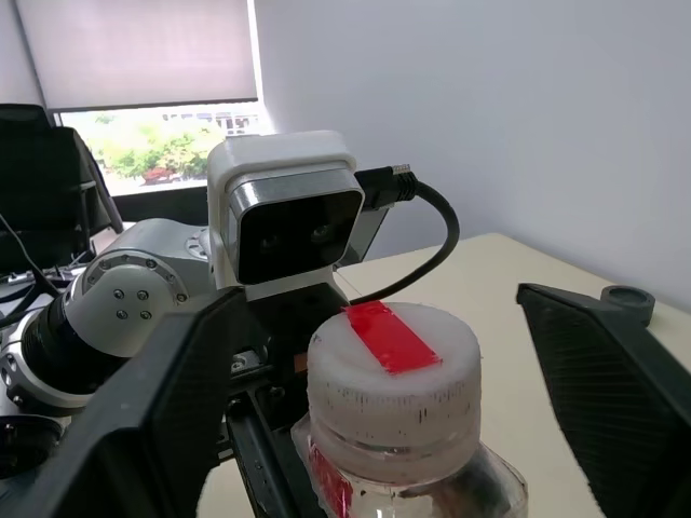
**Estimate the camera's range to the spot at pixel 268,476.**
~11.6 cm

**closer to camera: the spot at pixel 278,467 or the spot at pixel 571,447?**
the spot at pixel 571,447

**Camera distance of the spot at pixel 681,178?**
~60.0 cm

